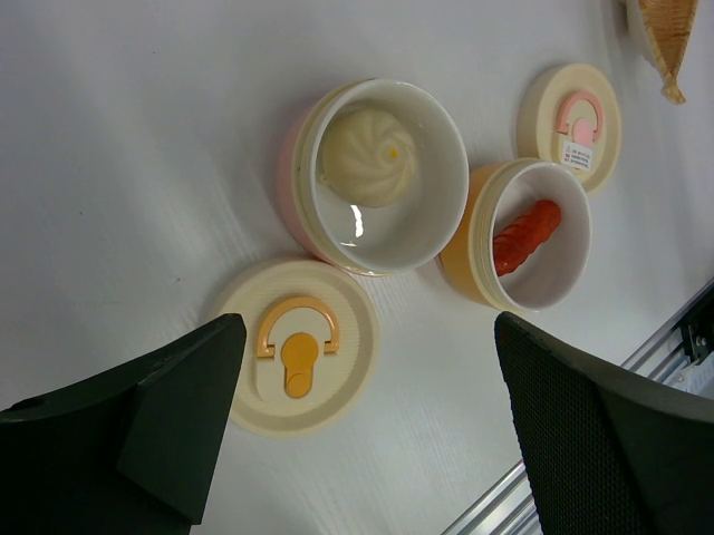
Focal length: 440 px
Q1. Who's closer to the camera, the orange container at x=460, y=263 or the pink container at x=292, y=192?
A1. pink container

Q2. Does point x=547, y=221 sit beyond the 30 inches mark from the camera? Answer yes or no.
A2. no

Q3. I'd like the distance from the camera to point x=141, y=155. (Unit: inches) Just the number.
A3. 9.2

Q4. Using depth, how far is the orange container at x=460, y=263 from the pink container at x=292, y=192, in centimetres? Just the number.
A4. 13.7

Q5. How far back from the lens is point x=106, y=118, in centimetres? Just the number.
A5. 22.4

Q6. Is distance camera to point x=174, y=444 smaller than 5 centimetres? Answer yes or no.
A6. no

